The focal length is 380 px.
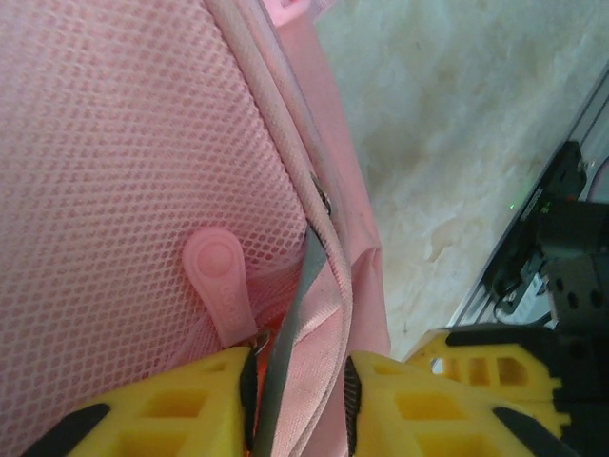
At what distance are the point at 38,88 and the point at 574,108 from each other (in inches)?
19.53

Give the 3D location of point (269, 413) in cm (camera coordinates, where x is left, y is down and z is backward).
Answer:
(0.7, 4.2, -8.7)

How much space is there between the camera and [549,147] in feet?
1.28

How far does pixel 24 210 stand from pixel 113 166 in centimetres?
2.0

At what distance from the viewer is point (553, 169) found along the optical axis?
0.39m

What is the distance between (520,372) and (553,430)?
20 mm

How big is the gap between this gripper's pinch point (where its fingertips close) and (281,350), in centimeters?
0.7

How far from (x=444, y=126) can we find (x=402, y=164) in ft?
0.18

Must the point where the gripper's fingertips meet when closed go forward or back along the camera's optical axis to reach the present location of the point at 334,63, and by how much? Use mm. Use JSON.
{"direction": "forward", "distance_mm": 129}

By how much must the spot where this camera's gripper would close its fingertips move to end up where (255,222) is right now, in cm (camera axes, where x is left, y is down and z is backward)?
(1.2, -3.7, -0.7)

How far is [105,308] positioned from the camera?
88 millimetres

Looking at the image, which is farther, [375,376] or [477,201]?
[477,201]

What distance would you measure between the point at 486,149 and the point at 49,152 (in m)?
0.34

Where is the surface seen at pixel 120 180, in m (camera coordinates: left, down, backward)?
(0.040, -0.012, -0.085)

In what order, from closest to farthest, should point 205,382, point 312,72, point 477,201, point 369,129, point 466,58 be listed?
point 205,382 < point 312,72 < point 369,129 < point 466,58 < point 477,201

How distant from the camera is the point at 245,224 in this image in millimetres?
101

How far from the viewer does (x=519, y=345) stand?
0.14 metres

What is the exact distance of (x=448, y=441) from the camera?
0.06m

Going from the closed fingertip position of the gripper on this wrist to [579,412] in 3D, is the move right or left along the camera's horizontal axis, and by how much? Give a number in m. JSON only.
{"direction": "right", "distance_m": 0.095}

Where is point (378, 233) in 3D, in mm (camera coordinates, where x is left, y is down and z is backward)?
(-57, 1, -270)

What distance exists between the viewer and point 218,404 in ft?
0.21

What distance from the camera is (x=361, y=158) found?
0.25 m

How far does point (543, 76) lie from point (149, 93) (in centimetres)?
40.3

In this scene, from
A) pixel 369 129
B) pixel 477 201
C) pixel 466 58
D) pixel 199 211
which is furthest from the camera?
pixel 477 201

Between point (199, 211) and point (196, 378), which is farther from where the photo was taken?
point (199, 211)

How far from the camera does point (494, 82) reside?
0.32 meters

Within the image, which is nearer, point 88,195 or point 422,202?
point 88,195
